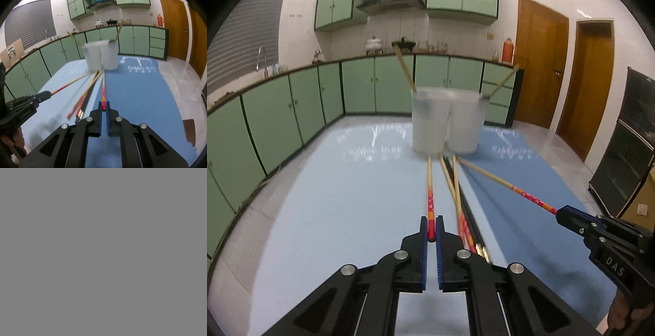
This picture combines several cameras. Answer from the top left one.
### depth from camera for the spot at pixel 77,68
0.418 m

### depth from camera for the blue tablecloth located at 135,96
0.211 m

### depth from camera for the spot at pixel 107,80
0.291 m

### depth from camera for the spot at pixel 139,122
0.152 m

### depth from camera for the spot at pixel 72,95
0.257 m

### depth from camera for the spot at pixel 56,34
1.570 m

